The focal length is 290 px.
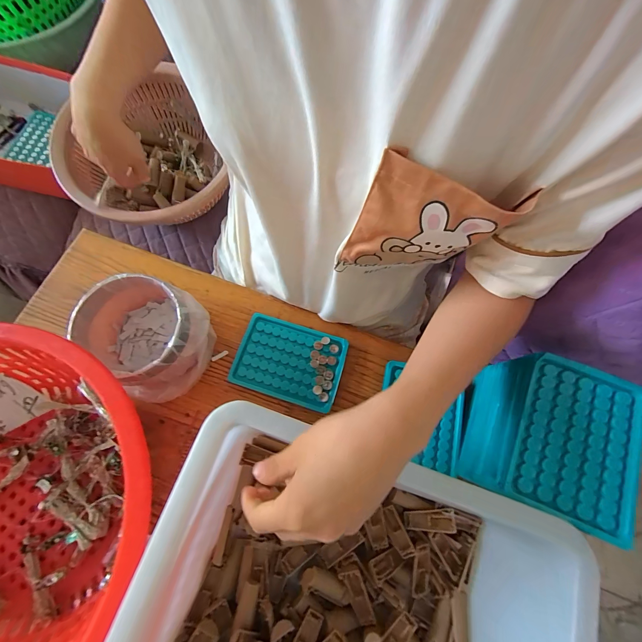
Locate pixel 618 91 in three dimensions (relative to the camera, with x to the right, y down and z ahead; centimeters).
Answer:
(14.1, -10.8, 13.8)

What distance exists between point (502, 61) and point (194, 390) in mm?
390

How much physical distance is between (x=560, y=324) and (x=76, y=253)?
611mm

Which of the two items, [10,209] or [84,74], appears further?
[10,209]

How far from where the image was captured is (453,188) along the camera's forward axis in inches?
6.94

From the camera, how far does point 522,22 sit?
4.98 inches

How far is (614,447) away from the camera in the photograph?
0.25m

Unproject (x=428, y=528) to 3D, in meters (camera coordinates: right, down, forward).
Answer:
(0.110, 0.213, 0.301)

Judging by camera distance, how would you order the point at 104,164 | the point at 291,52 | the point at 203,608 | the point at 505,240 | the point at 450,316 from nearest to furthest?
the point at 291,52 < the point at 505,240 < the point at 450,316 < the point at 203,608 < the point at 104,164

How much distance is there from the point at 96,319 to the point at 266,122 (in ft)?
0.96

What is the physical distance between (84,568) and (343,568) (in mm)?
268

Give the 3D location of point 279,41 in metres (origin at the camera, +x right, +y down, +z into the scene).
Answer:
(-0.023, -0.155, 0.163)

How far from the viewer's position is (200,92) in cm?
19.5

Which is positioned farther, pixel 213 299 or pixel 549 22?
pixel 213 299

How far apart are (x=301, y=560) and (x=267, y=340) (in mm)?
240

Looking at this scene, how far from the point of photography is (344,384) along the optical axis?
0.38m

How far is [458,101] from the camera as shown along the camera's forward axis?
0.15 metres

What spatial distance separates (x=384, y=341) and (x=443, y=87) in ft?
0.92

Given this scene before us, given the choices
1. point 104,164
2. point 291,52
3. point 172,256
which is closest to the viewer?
point 291,52

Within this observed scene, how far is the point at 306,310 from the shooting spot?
0.40m

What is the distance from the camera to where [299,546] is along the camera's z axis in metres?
0.30

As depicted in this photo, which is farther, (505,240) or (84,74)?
(84,74)

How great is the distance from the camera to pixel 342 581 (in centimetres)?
28.6
